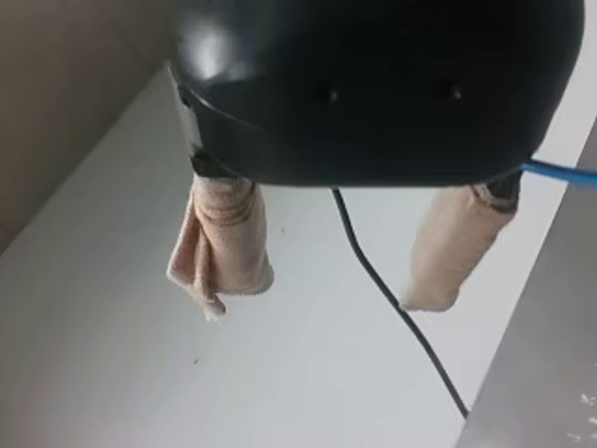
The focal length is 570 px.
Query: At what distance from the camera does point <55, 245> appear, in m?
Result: 2.02
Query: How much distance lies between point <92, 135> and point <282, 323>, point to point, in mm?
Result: 1472
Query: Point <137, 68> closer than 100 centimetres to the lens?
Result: Nope
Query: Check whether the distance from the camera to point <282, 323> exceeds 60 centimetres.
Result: Yep
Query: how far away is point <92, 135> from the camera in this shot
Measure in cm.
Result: 240
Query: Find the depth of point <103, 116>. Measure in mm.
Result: 2424
